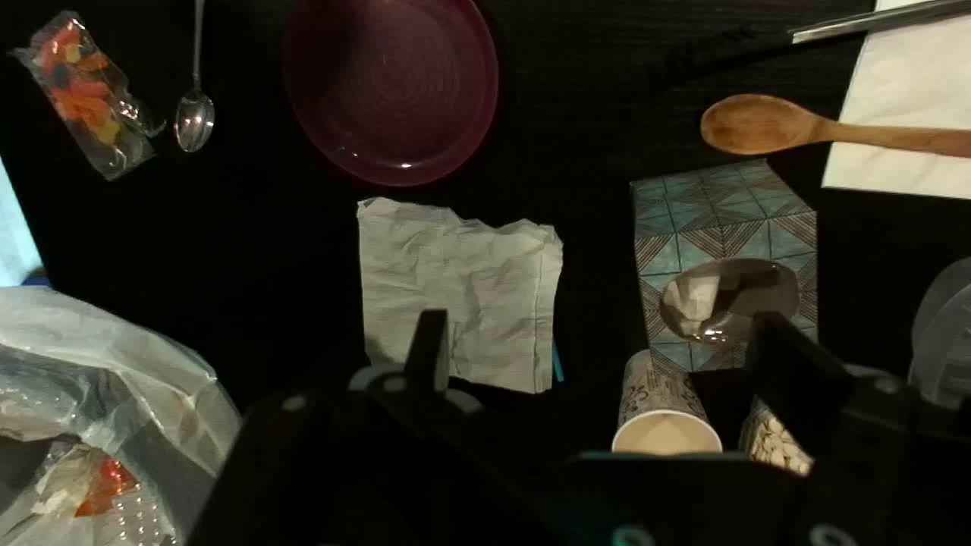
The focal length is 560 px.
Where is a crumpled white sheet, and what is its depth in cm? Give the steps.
Location: (462, 292)
Edges: (361, 280), (553, 310)
Apparent size = sqrt((553 - 361)**2 + (310 - 280)**2) = 194 px
Actual size ~ 19.9 cm
Distance = focal length * actual size / apparent size = 560 * 19.9 / 194 = 57.4 cm
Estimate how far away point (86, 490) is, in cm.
46.9
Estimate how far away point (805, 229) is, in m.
0.350
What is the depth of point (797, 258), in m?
0.357
